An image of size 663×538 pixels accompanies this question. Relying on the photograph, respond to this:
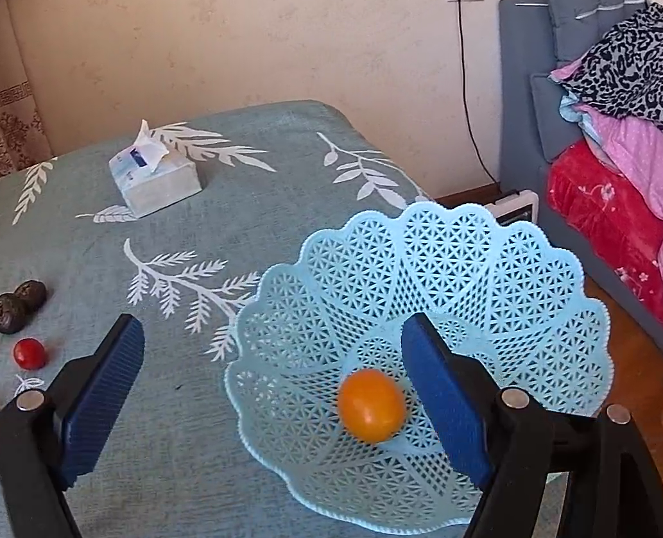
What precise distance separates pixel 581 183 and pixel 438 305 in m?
1.222

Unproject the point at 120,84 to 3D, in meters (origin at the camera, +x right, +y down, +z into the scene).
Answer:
(-0.653, -0.573, 1.009)

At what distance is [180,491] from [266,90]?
3.974 ft

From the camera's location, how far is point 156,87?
3.457 ft

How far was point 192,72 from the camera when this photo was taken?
1.063 m

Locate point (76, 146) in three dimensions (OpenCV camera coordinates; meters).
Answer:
(-0.845, -0.394, 1.068)

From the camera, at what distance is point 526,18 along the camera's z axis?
1.153 metres

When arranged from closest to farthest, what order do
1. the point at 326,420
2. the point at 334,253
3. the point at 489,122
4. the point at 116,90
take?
1. the point at 326,420
2. the point at 334,253
3. the point at 116,90
4. the point at 489,122

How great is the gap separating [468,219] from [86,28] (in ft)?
4.057

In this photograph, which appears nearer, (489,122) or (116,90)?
(116,90)

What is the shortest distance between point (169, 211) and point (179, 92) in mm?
868

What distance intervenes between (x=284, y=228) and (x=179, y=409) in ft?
0.685

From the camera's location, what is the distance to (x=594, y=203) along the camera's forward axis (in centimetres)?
110.2

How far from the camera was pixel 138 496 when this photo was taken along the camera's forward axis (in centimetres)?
18.9

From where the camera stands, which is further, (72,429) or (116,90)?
(116,90)

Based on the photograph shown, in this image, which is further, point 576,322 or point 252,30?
point 252,30

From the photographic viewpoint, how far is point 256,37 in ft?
3.478

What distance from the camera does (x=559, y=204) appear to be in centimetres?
126.9

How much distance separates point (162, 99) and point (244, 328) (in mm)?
1129

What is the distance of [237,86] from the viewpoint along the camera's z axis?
1134 mm

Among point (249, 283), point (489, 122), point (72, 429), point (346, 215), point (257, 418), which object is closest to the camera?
point (72, 429)

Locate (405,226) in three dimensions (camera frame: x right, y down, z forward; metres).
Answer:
(0.055, -0.030, 0.286)

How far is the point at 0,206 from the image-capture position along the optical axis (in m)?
0.479
